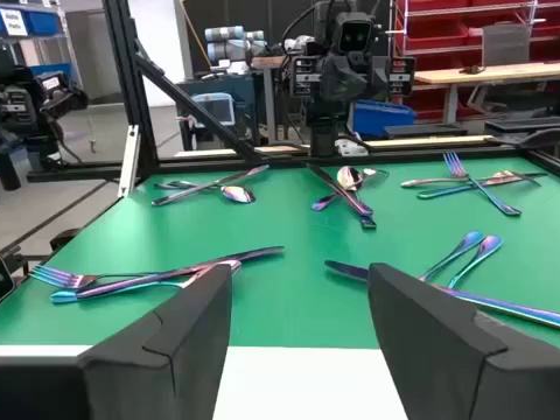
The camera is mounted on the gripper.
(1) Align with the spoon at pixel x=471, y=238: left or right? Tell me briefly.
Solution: To center on the spoon at pixel x=471, y=238, the arm must translate right.
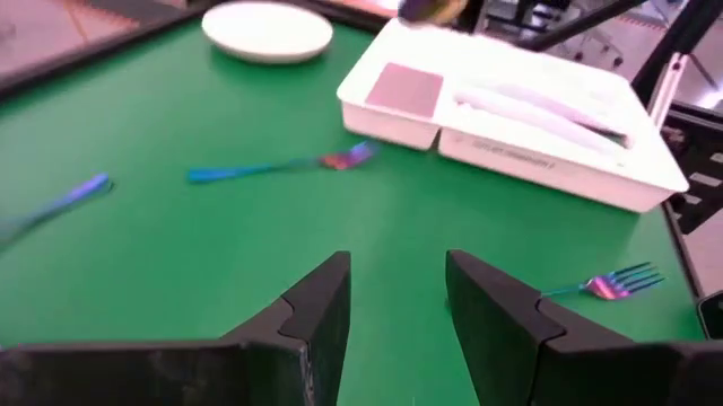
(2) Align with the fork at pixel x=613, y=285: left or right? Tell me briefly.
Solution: To center on the fork at pixel x=613, y=285, the arm must translate right.
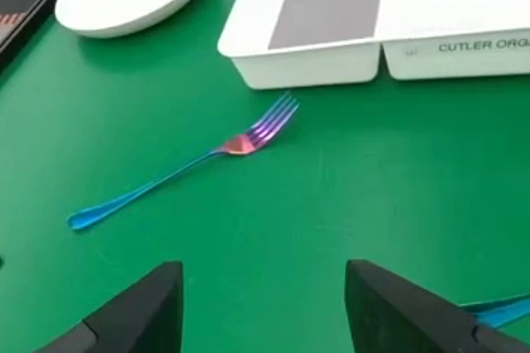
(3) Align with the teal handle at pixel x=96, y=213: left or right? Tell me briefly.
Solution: To center on the teal handle at pixel x=96, y=213, the arm must translate left.
